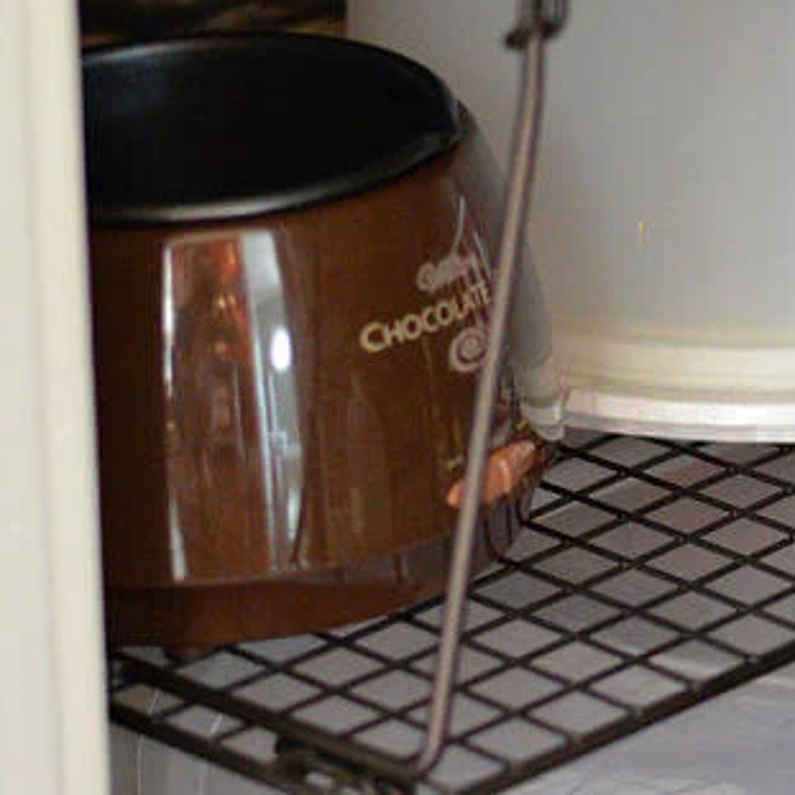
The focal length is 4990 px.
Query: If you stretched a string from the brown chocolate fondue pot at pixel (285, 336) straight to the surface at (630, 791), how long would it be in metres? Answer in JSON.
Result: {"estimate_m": 0.18}
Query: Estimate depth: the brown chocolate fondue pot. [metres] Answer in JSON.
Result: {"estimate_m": 1.20}
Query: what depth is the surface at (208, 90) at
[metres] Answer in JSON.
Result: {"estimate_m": 1.31}
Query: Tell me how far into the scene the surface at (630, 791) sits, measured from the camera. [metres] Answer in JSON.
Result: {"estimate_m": 1.31}
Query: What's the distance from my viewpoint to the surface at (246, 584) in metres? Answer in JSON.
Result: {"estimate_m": 1.22}
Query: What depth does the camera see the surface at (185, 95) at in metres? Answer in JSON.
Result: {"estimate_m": 1.31}
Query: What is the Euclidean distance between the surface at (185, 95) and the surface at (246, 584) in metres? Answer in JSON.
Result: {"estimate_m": 0.16}
